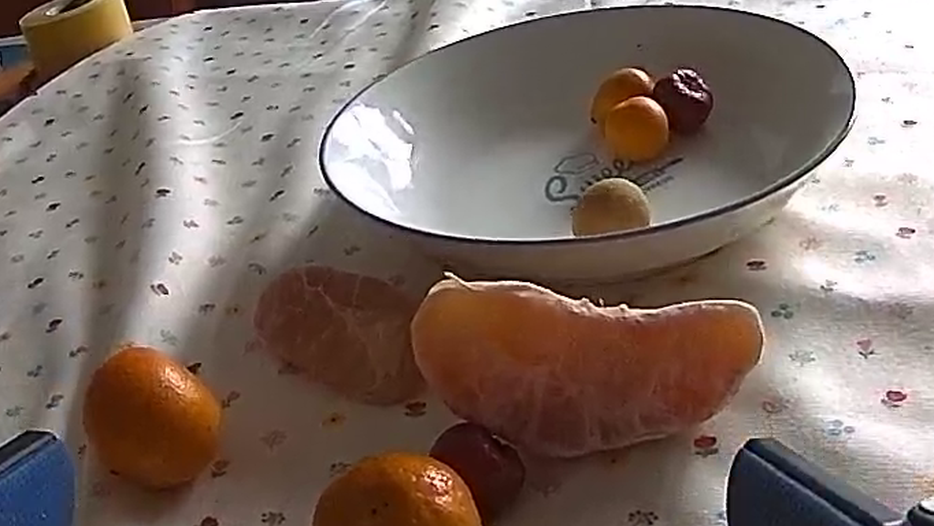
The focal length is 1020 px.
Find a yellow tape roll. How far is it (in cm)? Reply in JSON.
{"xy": [73, 25], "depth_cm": 69.8}
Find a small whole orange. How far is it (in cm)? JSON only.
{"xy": [148, 415], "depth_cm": 28.0}
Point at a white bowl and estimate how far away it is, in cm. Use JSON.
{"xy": [475, 149], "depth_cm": 43.6}
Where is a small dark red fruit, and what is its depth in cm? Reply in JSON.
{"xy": [681, 93], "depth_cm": 40.2}
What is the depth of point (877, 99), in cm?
41.4
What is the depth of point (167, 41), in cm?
69.7
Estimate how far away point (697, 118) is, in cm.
40.3
